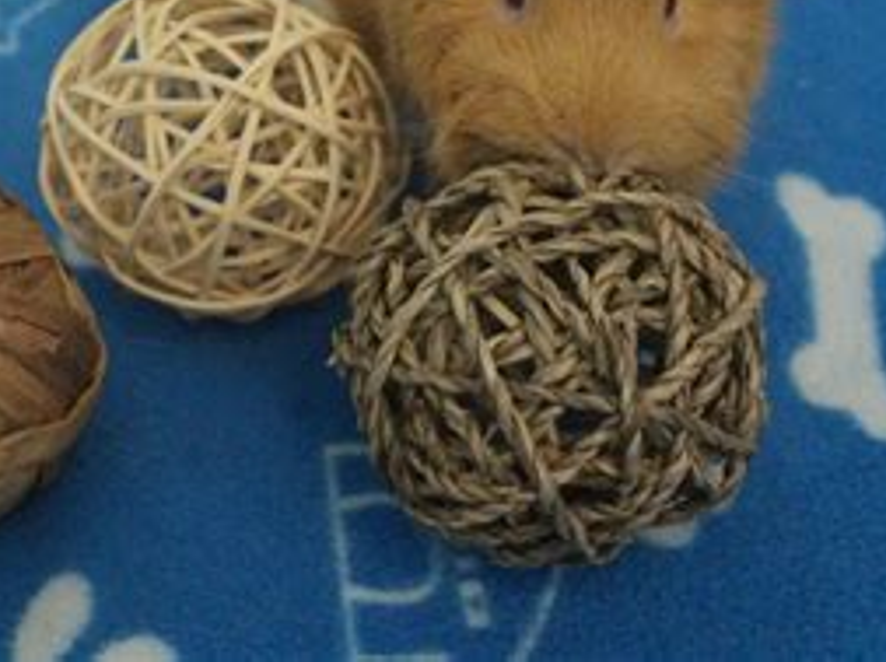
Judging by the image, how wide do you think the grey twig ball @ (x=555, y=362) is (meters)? I'd estimate 0.098 m.
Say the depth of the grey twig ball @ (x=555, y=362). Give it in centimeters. Maybe 50.9 cm.
